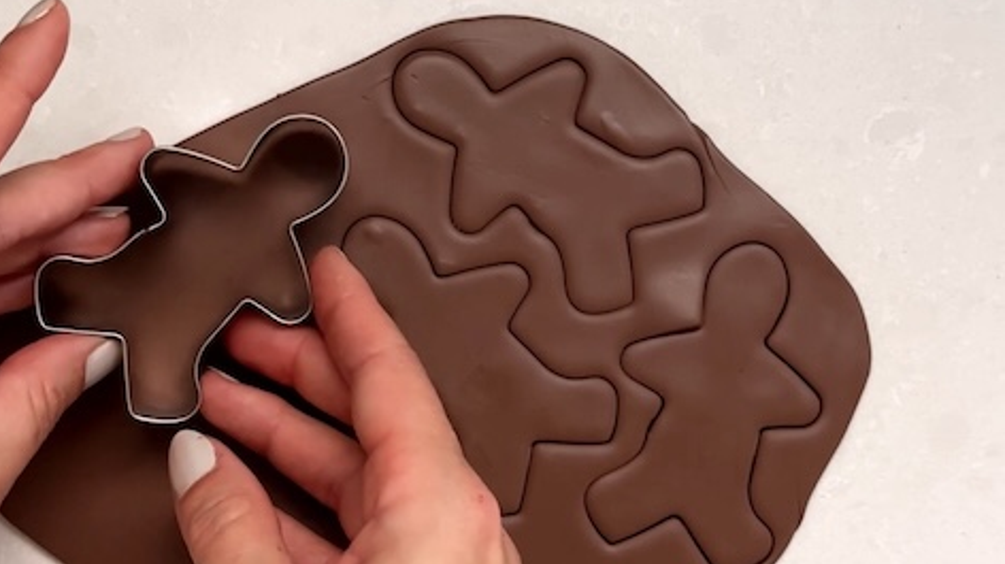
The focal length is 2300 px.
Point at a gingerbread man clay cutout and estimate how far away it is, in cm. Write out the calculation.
Position in the image: (701, 426)
Edges: (684, 524), (761, 243)
Span in pixels = √((761 − 684)² + (524 − 243)²) = 291 px
Real span ≈ 7.6 cm
Depth = focal length × real span ÷ span in pixels = 2300 × 7.6 ÷ 291 = 60.1 cm
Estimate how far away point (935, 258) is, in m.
0.616
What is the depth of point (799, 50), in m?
0.622
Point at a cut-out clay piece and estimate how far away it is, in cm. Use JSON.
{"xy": [531, 330], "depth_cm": 59.9}
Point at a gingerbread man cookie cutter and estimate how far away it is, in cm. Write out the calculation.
Position in the image: (201, 260)
Edges: (109, 339), (339, 130)
Span in pixels = √((339 − 109)² + (339 − 130)²) = 311 px
Real span ≈ 7.9 cm
Depth = focal length × real span ÷ span in pixels = 2300 × 7.9 ÷ 311 = 58.4 cm
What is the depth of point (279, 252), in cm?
58.4
